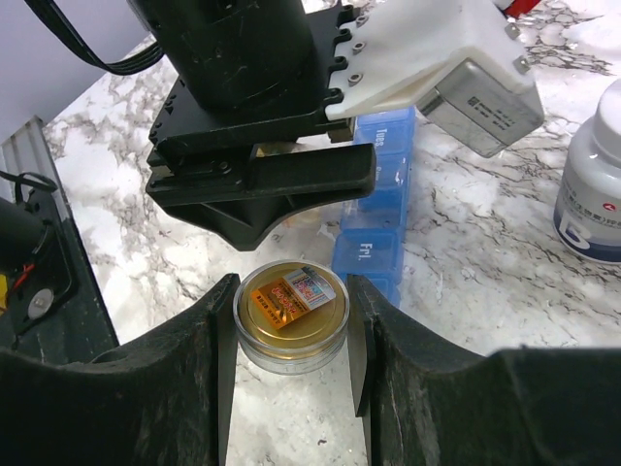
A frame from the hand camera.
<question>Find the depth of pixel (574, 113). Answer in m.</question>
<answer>approx. 0.239 metres</answer>
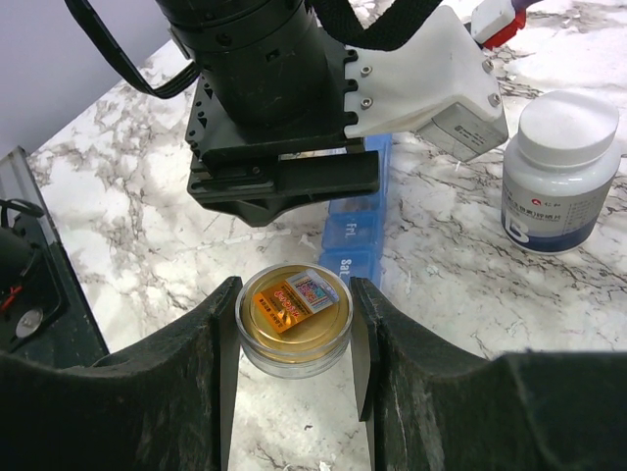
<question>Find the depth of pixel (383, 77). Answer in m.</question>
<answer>approx. 0.175 metres</answer>
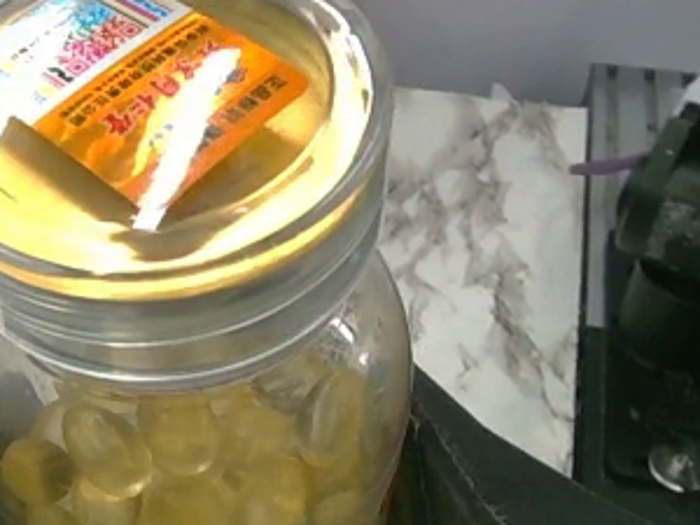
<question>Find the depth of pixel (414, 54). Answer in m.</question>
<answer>approx. 0.794 metres</answer>
